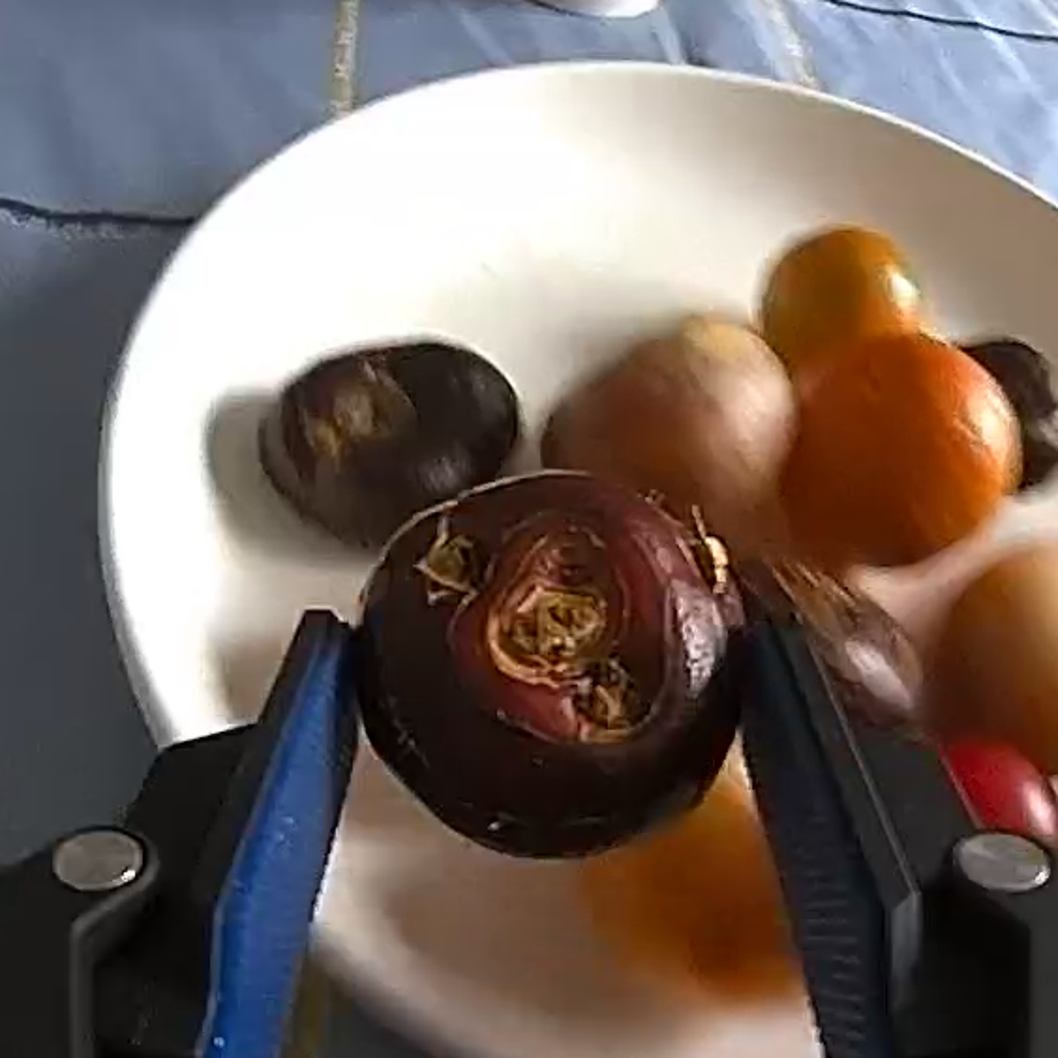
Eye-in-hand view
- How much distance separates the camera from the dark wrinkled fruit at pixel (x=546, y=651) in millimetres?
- 111mm.
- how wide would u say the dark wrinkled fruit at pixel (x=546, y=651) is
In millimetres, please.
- 39mm.
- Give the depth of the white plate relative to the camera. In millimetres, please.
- 275mm.
